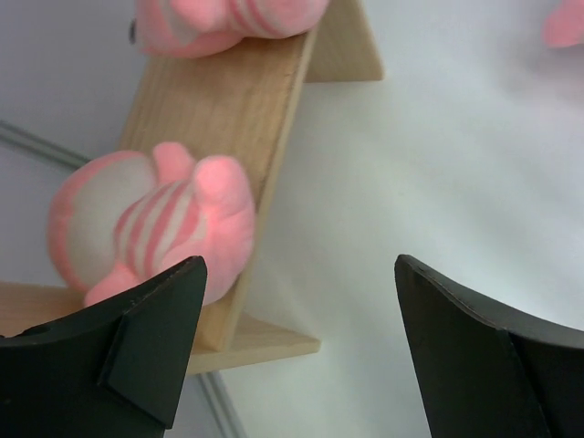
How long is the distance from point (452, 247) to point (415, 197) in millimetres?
76

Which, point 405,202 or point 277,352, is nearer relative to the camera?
point 277,352

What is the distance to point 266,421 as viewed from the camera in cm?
45.5

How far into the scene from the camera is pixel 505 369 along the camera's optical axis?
2.72 inches

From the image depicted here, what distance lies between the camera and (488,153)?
1.387 ft

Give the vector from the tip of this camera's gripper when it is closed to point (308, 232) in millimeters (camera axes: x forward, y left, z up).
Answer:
(348, -16, 2)

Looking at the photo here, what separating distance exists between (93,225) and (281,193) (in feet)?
1.013

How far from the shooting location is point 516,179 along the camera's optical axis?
403 mm

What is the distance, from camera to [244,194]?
259mm

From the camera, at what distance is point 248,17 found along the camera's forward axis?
10.26 inches

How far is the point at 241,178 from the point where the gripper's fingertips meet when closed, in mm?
124

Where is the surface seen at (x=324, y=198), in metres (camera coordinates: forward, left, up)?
(0.501, -0.039, 0.030)

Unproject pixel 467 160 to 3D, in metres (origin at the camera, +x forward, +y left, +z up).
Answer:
(0.431, -0.208, 0.072)

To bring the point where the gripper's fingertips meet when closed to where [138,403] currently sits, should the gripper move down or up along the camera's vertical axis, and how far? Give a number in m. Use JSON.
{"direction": "down", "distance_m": 0.028}

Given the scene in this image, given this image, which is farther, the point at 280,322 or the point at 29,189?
the point at 29,189

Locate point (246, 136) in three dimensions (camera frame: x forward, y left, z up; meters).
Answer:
(0.306, 0.043, 0.071)

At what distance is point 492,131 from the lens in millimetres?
427

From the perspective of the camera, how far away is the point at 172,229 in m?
0.231

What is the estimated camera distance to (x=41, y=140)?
24.36 inches

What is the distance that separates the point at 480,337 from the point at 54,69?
740 mm

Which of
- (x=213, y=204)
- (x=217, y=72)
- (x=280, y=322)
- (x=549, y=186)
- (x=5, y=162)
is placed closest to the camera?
(x=213, y=204)

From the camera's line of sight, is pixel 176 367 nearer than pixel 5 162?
Yes

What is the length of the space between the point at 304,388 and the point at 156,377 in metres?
0.386

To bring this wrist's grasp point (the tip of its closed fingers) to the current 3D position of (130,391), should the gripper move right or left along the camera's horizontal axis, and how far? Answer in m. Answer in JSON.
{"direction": "left", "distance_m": 0.042}

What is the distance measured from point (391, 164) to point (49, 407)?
0.455m

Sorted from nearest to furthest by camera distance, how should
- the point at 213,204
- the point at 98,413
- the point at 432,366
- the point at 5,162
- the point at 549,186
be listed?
the point at 98,413, the point at 432,366, the point at 213,204, the point at 549,186, the point at 5,162

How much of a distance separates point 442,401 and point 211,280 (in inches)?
7.01
